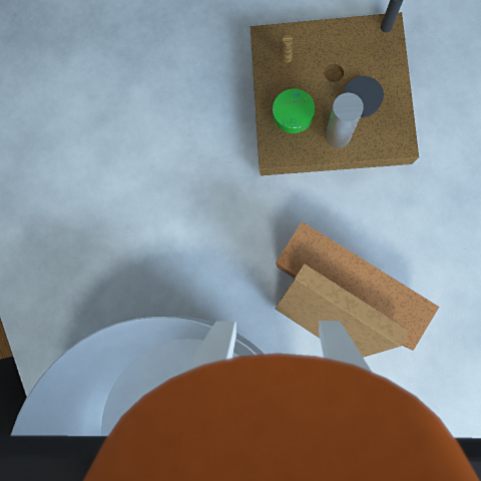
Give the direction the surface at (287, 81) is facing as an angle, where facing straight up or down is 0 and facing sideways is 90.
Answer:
0°
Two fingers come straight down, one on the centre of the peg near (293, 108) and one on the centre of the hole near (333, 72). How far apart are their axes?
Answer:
5.7 cm
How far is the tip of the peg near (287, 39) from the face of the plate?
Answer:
2.8 cm
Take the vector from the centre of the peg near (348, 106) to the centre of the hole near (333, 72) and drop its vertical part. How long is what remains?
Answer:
6.4 cm
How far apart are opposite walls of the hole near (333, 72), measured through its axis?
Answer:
1.9 cm
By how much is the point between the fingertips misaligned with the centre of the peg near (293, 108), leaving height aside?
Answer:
18.3 cm
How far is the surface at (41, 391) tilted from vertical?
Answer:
2°
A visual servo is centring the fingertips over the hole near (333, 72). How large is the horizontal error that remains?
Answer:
23.0 cm
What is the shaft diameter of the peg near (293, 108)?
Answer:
3.9 cm
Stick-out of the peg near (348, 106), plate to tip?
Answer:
5.7 cm
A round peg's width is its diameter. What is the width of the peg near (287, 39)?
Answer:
0.9 cm
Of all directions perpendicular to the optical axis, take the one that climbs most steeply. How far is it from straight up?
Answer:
80°
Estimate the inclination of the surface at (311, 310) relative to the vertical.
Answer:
19°
